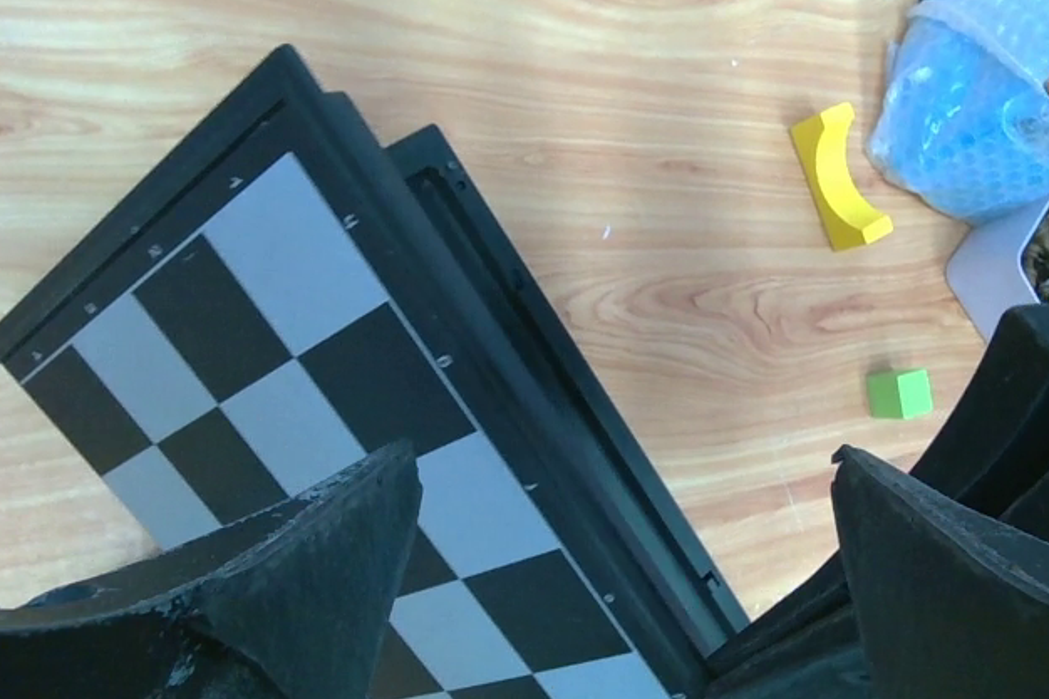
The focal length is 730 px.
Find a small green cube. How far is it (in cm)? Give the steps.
Location: (902, 396)
Edge pixels: (869, 396), (931, 392)
Size in pixels = √((931 - 869)² + (396 - 392)²) = 62 px
Physical size ≈ 3.5 cm
Distance from the camera = focal length × physical size / size in pixels = 730 × 3.5 / 62 = 41.2 cm
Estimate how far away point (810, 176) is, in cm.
40.8
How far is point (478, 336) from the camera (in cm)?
15.2
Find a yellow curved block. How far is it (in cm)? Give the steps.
Location: (857, 225)
Edge pixels: (819, 115), (866, 244)
Size in pixels = √((866 - 819)² + (244 - 115)²) = 137 px
Physical size ≈ 7.4 cm
Distance from the camera = focal length × physical size / size in pixels = 730 × 7.4 / 137 = 39.4 cm
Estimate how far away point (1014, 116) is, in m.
0.384
